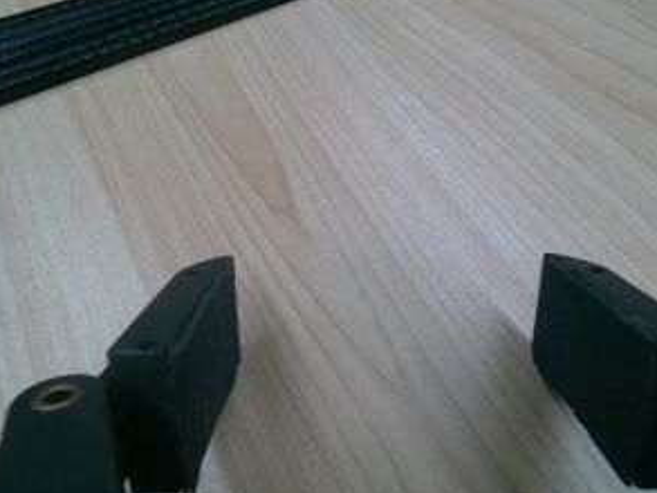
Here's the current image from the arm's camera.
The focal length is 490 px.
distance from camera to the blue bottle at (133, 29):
Not in view.
pixel of the black strip:
(39, 48)
